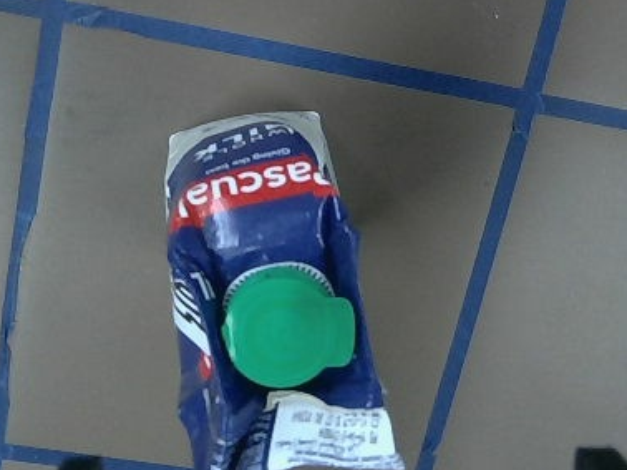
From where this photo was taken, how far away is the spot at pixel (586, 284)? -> 0.424 meters
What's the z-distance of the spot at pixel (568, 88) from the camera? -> 0.389 meters
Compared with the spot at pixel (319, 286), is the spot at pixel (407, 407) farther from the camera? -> yes
